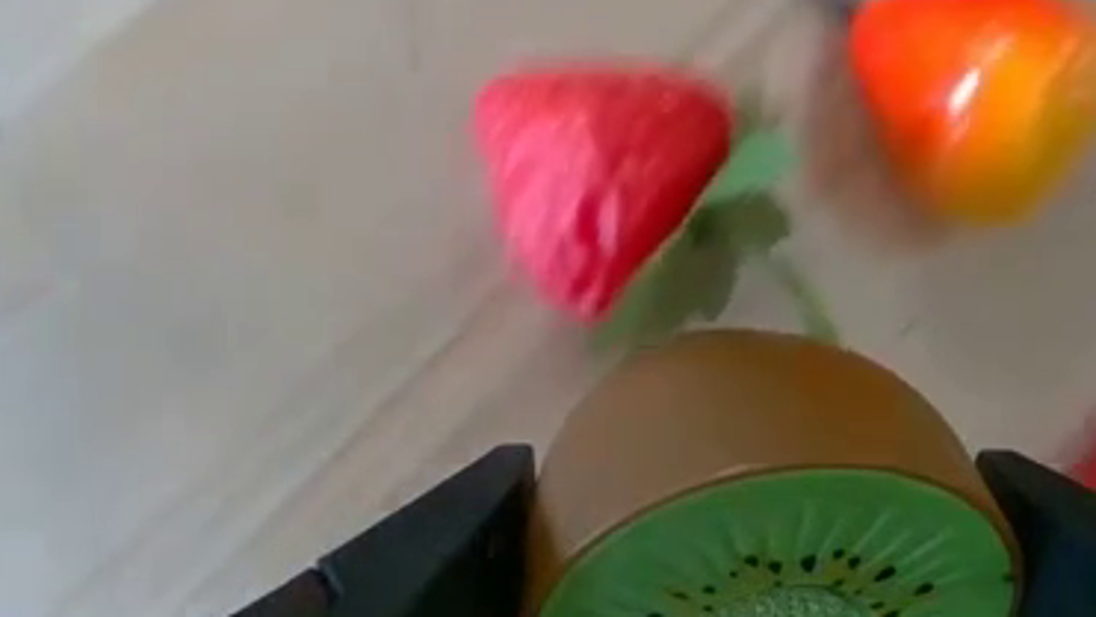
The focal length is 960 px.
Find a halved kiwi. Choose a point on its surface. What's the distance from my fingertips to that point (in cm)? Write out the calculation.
Where the fingertips would meet: at (753, 509), depth ≈ 11.0 cm
Halved kiwi: at (772, 559), depth ≈ 8.6 cm
Forward = object depth − fingertip depth = 8.6 − 11.0 = -2.4 cm
Right of the fingertips ≈ 0.0 cm
Down from the fingertips ≈ 0.0 cm
Total distance = √(forward² + right² + down²) = √((-2.4)² + 0.0² + 0.0²) = 2.4 cm
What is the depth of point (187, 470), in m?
0.12
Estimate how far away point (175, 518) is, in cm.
12.4
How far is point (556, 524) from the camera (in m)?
0.09
